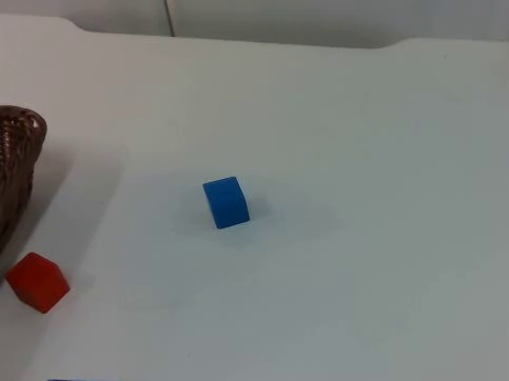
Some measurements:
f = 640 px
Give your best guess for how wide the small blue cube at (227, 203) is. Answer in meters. 0.030 meters
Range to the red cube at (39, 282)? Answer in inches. 18.7 inches
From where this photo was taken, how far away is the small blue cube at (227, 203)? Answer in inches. 20.7 inches
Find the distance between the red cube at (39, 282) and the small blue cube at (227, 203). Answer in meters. 0.152 meters
